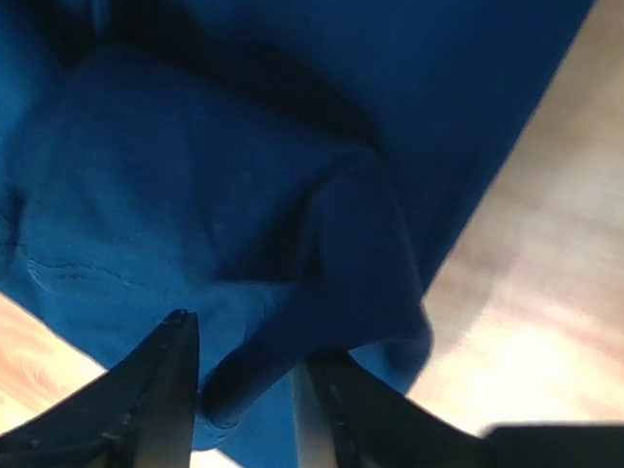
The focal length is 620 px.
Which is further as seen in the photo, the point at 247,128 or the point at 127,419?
the point at 247,128

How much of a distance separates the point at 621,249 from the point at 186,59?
4.37 inches

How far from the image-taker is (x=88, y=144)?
0.14 meters

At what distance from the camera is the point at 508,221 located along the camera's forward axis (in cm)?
15.2

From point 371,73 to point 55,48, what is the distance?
0.08 meters

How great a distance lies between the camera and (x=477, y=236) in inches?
6.22

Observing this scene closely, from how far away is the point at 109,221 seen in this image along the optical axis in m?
0.14

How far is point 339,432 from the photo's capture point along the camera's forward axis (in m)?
0.08

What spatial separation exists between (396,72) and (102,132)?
0.07m

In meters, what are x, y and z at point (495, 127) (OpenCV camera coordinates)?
(0.038, -0.022, 0.135)

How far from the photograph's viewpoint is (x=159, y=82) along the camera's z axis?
142 mm

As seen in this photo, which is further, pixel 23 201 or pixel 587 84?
pixel 23 201

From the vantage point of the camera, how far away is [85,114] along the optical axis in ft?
0.46

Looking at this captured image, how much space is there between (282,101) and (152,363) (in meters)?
0.07

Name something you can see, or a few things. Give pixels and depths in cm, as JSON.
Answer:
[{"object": "navy t-shirt", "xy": [213, 167], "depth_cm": 13.5}]

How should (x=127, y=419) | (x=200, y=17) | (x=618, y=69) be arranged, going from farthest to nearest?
(x=200, y=17)
(x=618, y=69)
(x=127, y=419)

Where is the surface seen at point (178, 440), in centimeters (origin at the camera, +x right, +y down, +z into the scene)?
(-2.4, 3.8, 11.0)

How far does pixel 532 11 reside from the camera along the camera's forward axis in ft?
0.39
